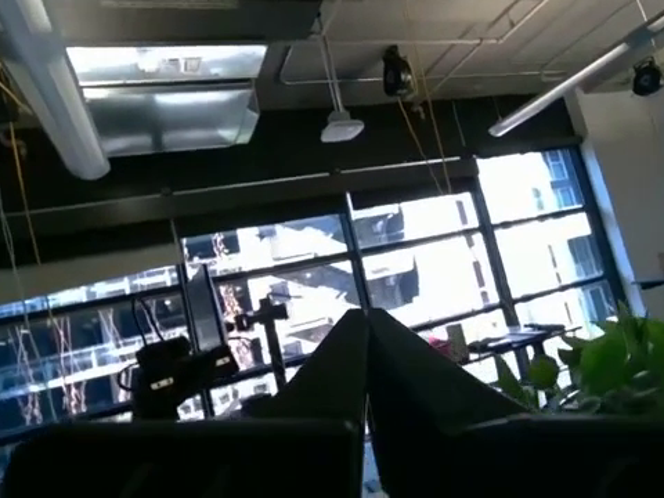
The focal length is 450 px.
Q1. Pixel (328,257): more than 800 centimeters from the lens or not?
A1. No

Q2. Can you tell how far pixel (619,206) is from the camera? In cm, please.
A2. 451.4 centimeters.

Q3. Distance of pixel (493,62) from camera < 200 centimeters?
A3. No

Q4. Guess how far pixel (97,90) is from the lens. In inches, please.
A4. About 105.3 inches from the camera.

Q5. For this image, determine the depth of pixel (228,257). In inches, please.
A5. 152.0 inches.

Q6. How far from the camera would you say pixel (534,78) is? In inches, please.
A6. The camera is 169.6 inches from pixel (534,78).

